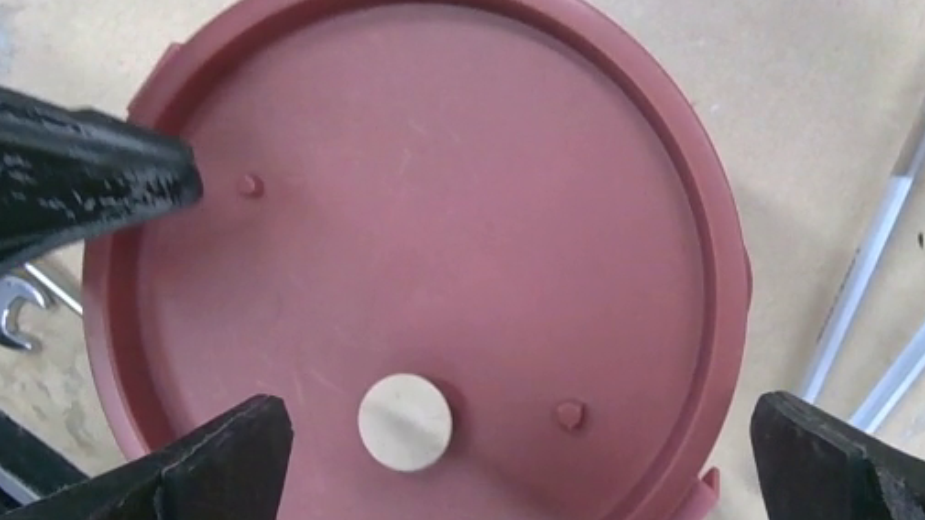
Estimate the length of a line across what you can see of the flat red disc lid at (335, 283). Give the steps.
Physical size ~ 14.7 cm
Opposite edges: (84, 256), (747, 328)
Apparent size = sqrt((747 - 84)**2 + (328 - 256)**2) = 667 px
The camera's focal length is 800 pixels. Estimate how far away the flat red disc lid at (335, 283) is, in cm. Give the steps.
Distance = focal length * physical size / apparent size = 800 * 14.7 / 667 = 17.6 cm
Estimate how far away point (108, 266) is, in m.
0.18
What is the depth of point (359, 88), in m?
0.18
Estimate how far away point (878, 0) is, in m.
0.31
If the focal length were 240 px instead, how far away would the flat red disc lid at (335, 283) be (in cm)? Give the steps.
Distance = focal length * physical size / apparent size = 240 * 14.7 / 667 = 5.3 cm
